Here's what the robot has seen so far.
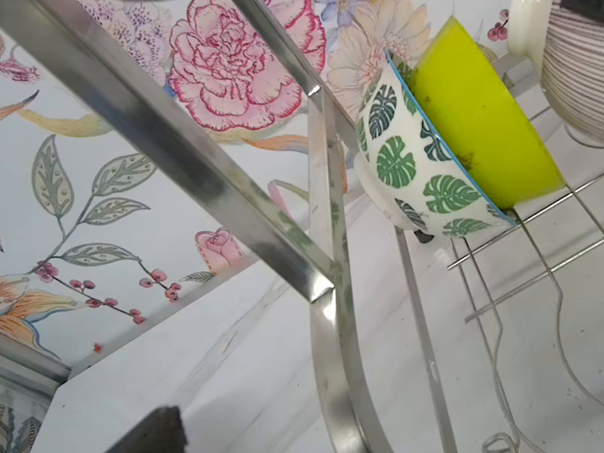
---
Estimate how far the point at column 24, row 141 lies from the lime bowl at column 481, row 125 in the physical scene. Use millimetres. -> 454
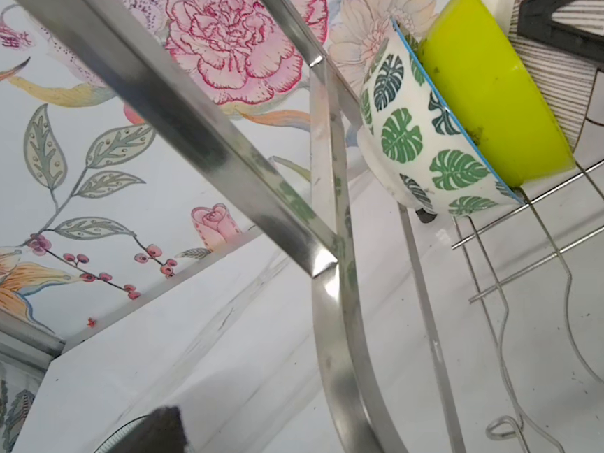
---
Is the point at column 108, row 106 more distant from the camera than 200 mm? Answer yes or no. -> yes
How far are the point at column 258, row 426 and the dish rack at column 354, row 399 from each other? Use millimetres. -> 246
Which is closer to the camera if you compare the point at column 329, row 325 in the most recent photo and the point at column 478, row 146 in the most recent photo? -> point at column 329, row 325 in the most recent photo
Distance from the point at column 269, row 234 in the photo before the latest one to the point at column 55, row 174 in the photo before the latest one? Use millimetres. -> 438
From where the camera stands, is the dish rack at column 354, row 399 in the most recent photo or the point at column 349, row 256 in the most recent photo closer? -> dish rack at column 354, row 399 in the most recent photo
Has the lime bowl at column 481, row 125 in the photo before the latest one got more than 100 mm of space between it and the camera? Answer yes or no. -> yes
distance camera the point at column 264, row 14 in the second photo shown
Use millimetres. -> 425
